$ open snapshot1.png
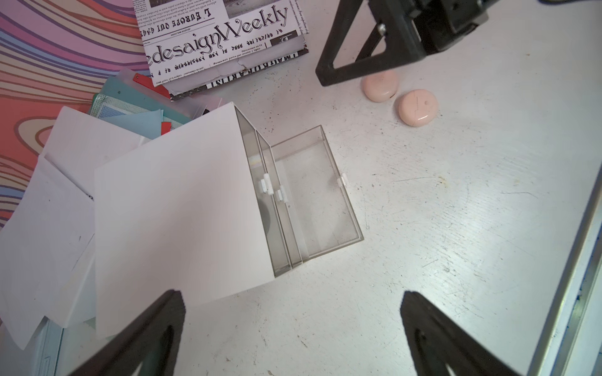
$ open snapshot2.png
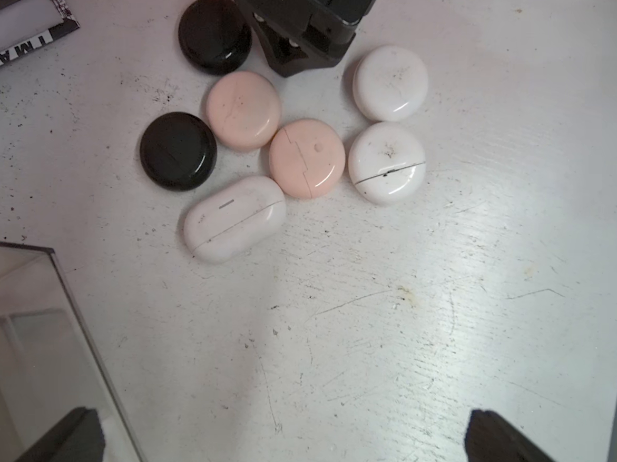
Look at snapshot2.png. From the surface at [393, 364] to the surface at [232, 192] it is 15 cm.
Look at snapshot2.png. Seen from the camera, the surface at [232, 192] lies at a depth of 22 cm.
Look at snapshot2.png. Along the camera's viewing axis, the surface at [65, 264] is 23 cm out.
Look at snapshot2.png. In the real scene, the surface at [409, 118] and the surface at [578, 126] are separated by 12 cm, point to point.
